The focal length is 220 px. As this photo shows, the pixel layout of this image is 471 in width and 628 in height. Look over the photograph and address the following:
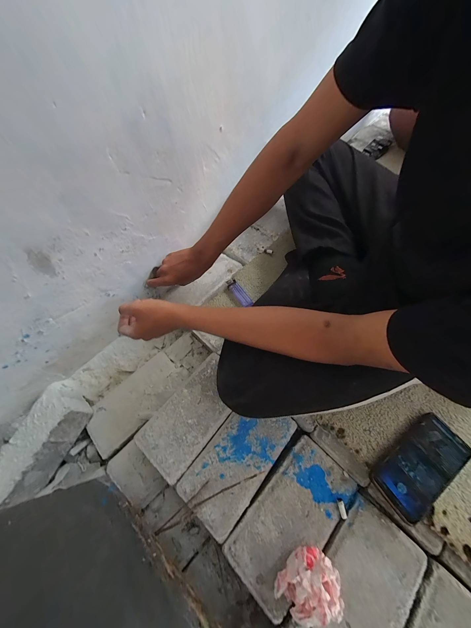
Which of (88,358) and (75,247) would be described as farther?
(88,358)

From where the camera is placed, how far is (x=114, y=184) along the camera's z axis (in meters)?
0.338

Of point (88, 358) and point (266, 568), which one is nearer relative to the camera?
point (266, 568)

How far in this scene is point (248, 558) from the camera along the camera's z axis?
1.054 ft

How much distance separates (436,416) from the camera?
385 millimetres

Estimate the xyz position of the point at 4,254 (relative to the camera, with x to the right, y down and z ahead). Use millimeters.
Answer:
(-308, -79, 295)

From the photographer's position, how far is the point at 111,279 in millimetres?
431

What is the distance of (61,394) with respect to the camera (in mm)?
468

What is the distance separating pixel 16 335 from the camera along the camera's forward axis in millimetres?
371

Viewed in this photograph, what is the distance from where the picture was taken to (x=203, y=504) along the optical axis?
34.7cm

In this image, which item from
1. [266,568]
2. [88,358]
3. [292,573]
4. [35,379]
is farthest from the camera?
[88,358]

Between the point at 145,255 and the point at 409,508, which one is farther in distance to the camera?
the point at 145,255

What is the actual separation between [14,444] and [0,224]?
1.377ft

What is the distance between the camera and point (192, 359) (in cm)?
51.3

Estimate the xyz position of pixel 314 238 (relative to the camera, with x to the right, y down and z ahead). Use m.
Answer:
(0.162, -0.155, 0.455)

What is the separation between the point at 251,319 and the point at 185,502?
30.8 cm

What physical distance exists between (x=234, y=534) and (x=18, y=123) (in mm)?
596

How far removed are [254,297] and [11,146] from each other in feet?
1.369

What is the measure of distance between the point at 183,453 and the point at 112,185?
1.469 ft

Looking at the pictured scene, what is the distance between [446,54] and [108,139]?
1.343 ft

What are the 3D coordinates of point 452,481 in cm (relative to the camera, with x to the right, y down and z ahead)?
(33.5, 25.9, 34.1)

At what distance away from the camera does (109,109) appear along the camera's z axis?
0.926 feet

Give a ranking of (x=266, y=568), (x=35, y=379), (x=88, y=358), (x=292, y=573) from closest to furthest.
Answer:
(x=292, y=573), (x=266, y=568), (x=35, y=379), (x=88, y=358)
